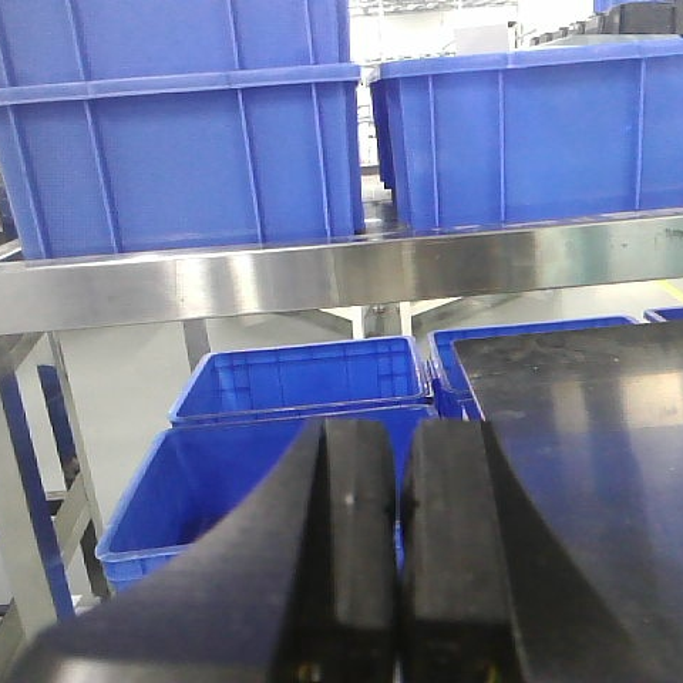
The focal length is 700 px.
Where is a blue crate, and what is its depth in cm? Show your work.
Pixel: (170, 162)
Edges: (2, 174), (356, 151)
Size in the image = sqrt((356 - 2)^2 + (174 - 151)^2) = 355 px
Physical size ≈ 32.4 cm
Depth = focal length * physical size / size in the image = 700 * 32.4 / 355 = 63.9 cm
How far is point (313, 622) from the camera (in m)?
0.08
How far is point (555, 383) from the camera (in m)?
0.55
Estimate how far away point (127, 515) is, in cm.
87.4
